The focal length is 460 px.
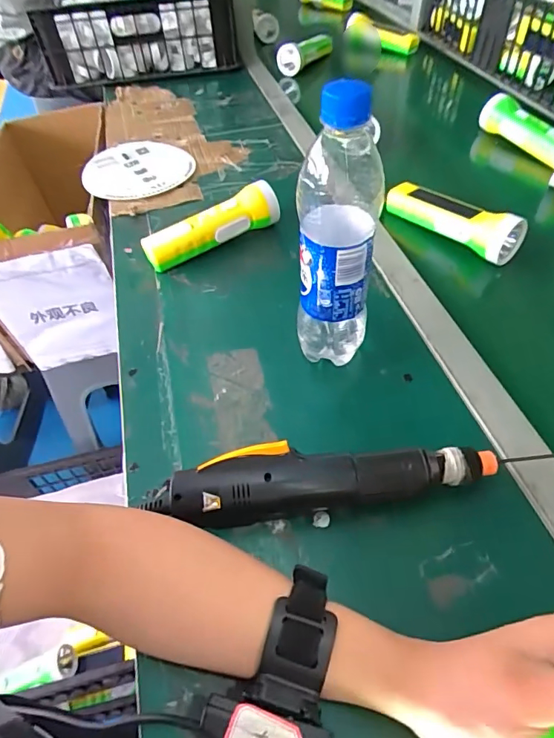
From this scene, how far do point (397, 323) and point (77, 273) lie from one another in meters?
0.46

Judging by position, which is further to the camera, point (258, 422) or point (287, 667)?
point (258, 422)

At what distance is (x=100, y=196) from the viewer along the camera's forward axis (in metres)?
0.66

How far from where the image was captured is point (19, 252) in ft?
2.02

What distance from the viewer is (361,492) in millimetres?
333

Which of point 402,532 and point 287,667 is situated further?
point 402,532

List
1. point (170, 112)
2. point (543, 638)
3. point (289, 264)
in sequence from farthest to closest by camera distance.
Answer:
point (170, 112), point (289, 264), point (543, 638)

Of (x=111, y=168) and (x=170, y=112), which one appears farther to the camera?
(x=170, y=112)

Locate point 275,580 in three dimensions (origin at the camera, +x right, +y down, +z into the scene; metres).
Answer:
(-0.001, 0.127, 0.273)

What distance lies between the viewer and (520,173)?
0.76m

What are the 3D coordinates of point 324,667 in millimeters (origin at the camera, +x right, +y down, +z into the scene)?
(25, 158, 241)

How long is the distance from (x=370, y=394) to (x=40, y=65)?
1629 mm

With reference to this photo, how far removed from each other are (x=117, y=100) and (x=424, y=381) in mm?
791

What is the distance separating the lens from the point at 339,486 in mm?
334

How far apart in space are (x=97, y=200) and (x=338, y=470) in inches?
20.98

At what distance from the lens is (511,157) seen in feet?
2.48

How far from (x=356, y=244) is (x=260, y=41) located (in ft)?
3.47

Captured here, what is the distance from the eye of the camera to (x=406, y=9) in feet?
4.16

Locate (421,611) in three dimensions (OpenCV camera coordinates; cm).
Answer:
(9.6, 16.2, 30.5)

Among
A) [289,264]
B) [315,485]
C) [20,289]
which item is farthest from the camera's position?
[20,289]

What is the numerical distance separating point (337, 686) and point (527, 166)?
80.4 centimetres

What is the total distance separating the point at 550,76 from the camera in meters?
0.79

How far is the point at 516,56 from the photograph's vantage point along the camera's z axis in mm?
847
